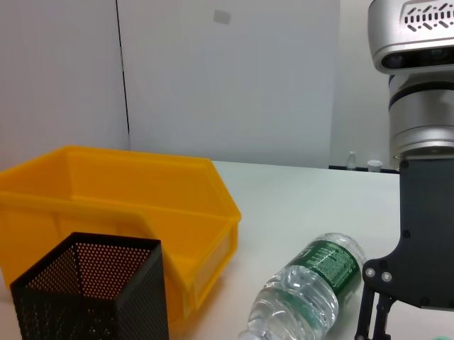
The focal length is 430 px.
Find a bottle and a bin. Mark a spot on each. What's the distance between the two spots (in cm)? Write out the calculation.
Bottle: pixel (299, 304), depth ≈ 32.7 cm
Bin: pixel (183, 201), depth ≈ 46.5 cm
Gap across the image ≈ 12.1 cm
Depth gap = 46.5 − 32.7 = 13.8 cm
Distance = √(gap across the image² + depth gap²) = √(12.1² + 13.8²) = 18.4 cm
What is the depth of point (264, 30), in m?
0.769
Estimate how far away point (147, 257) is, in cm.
30.9
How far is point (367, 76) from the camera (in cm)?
266.7
